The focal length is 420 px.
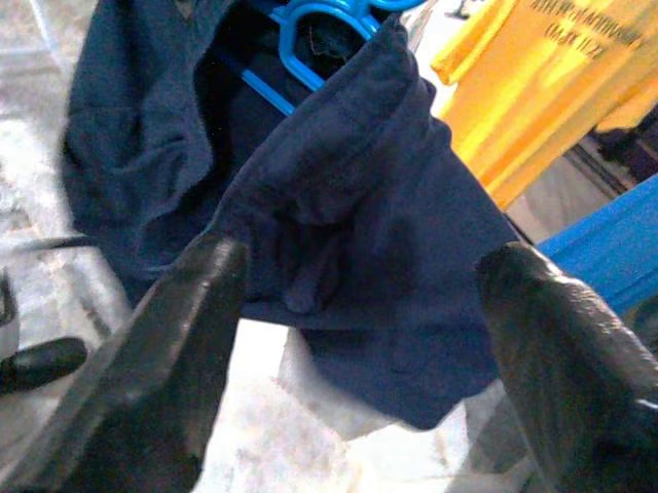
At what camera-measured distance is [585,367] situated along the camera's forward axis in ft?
0.21

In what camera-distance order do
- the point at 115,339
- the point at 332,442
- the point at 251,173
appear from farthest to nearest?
the point at 332,442 → the point at 251,173 → the point at 115,339

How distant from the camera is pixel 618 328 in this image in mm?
67

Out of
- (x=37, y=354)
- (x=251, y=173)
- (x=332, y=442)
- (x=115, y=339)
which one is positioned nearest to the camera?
(x=115, y=339)

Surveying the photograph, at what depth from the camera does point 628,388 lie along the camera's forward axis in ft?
0.18

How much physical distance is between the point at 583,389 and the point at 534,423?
1.7 centimetres

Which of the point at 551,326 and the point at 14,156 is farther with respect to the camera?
the point at 14,156

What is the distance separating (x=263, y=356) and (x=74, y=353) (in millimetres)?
329

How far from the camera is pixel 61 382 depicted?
0.67m

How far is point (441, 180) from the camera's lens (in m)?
0.18

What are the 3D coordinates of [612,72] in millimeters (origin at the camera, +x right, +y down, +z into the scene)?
(524, -313, 773)

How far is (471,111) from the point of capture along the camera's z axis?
33.47 inches

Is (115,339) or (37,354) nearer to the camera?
(115,339)

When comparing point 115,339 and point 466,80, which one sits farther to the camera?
point 466,80

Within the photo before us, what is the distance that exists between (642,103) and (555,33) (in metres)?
0.26

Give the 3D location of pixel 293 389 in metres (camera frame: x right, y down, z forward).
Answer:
(-0.072, 0.295, 0.823)

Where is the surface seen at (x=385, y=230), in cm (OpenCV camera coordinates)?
(2.6, -0.5, 19.9)

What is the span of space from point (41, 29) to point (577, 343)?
140.2 centimetres

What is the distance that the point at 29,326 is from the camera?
723mm

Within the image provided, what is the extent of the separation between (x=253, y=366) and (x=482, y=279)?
0.78 metres

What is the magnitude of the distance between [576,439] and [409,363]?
6.61 inches

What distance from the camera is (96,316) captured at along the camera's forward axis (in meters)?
0.77

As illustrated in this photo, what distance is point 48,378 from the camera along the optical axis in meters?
0.66
